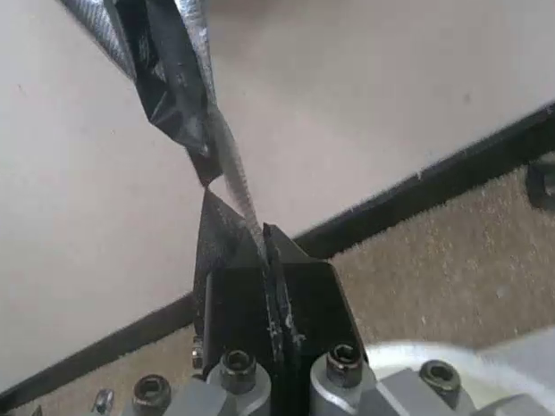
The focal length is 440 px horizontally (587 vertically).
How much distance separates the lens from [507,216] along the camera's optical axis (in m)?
0.541

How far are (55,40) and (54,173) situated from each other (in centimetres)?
14.7

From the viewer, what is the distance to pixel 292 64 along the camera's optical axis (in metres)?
0.448

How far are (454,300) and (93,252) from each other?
0.479 meters

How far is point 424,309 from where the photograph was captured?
55.1 cm

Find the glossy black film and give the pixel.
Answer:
(180,96)

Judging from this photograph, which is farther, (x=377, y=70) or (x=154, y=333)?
(x=154, y=333)

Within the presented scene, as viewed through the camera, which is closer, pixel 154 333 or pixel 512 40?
pixel 512 40

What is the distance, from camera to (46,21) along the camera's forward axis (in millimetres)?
382

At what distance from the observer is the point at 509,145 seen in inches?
21.13

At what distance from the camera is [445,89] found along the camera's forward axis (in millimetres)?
490

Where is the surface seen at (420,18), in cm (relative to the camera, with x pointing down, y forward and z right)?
(-13.3, 43.4, 13.2)

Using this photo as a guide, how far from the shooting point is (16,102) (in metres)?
0.428

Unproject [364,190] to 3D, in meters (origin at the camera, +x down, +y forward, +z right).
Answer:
(-0.016, 0.580, 0.110)

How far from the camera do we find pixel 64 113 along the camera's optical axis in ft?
1.460

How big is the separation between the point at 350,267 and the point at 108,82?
0.372 meters

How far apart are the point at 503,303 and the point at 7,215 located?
609mm

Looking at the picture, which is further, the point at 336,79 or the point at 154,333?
the point at 154,333
